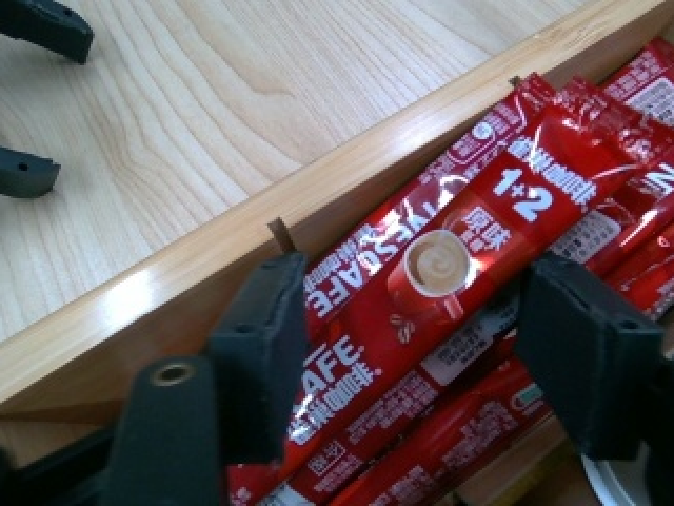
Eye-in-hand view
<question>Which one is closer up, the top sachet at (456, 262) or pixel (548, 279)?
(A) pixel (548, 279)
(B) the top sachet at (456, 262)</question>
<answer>(A)</answer>
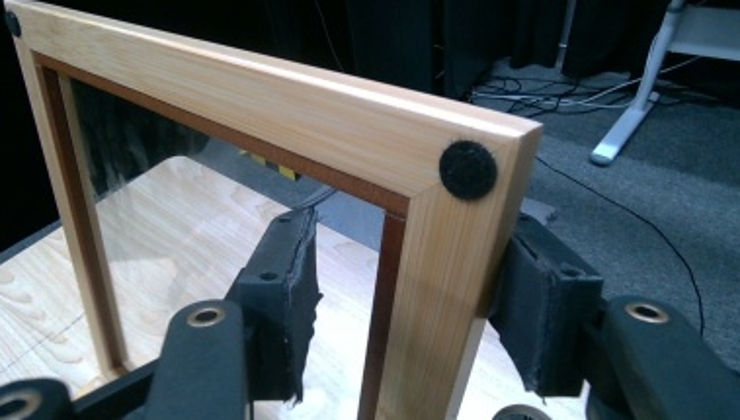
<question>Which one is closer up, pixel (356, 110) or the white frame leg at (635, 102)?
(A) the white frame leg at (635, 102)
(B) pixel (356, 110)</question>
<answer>(B)</answer>
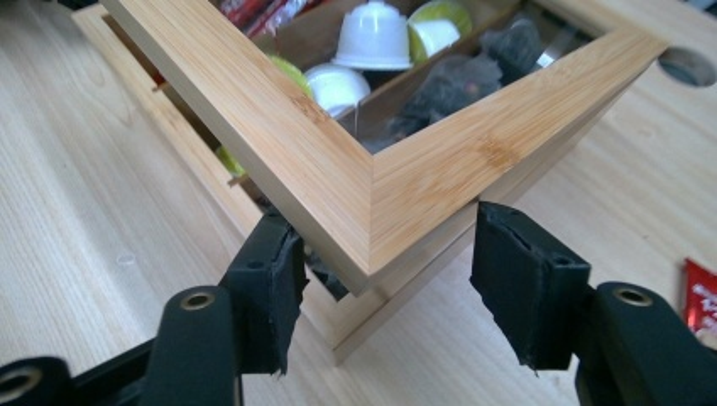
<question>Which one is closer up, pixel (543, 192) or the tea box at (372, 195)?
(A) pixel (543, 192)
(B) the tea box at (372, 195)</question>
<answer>(B)</answer>
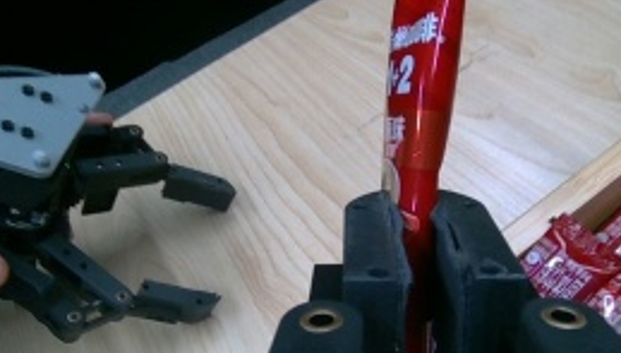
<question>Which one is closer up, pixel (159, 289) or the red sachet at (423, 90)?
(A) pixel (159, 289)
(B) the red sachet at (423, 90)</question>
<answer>(B)</answer>
